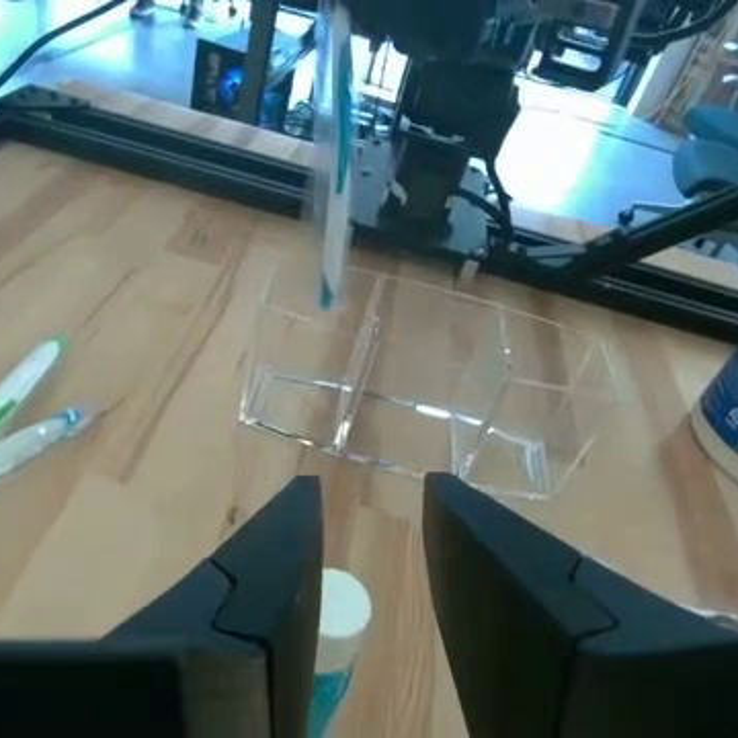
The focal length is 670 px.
Camera view: the organiser @ <421, 380> left or right of the gripper?
Right.

Tell me whether the jaws would still fall short of the organiser @ <421, 380> once pushed 70 centimeters along their axis.
No.

